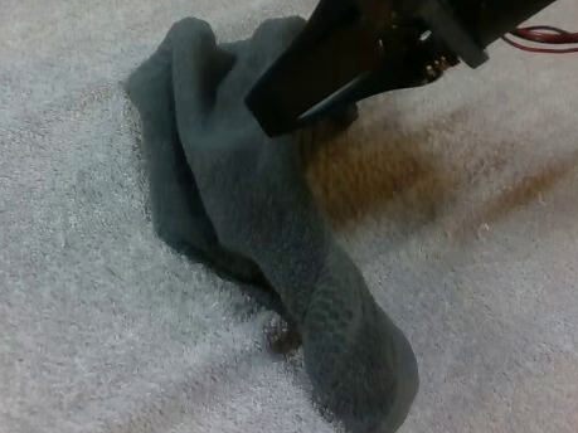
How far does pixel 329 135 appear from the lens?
438mm

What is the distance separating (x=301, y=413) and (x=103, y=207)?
139 mm

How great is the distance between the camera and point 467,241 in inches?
16.34

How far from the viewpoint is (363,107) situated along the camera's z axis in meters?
0.456

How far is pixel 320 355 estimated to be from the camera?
332 millimetres

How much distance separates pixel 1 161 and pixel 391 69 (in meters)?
0.210

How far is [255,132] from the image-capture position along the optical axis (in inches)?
13.20

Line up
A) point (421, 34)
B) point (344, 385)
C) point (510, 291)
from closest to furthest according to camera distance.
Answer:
point (421, 34)
point (344, 385)
point (510, 291)

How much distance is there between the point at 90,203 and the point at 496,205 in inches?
8.76

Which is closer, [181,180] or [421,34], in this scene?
[421,34]

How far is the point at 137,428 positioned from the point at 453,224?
0.659ft

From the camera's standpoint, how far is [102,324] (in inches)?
13.53

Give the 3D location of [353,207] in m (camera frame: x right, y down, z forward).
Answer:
(0.035, -0.005, 0.411)

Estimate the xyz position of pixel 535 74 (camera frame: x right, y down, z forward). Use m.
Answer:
(0.164, -0.094, 0.509)

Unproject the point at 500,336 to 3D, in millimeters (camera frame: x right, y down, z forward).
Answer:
(106, 60, 384)

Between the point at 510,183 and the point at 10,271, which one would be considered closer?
the point at 10,271

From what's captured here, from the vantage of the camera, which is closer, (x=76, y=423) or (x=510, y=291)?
(x=76, y=423)

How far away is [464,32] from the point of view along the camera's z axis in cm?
25.8

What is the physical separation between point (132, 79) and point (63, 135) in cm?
5.3

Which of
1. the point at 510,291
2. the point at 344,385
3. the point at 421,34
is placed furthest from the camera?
the point at 510,291

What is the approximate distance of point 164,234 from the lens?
376 mm

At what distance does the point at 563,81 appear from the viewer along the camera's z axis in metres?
0.511

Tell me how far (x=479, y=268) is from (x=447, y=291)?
0.026 meters
